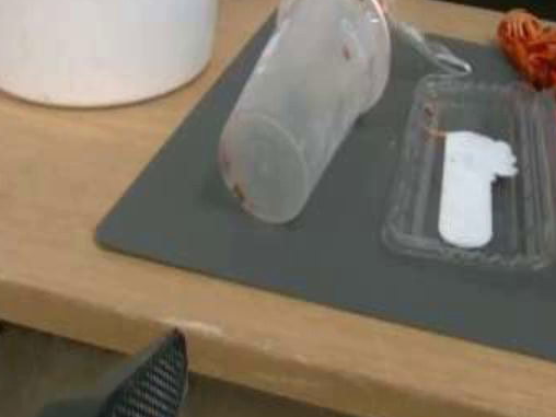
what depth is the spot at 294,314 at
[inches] 10.8 in
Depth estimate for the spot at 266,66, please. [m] 0.334 m
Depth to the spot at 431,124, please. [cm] 42.7 cm
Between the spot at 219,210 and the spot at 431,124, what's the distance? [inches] 7.5 in
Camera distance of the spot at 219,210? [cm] 34.0 cm
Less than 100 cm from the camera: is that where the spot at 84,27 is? yes
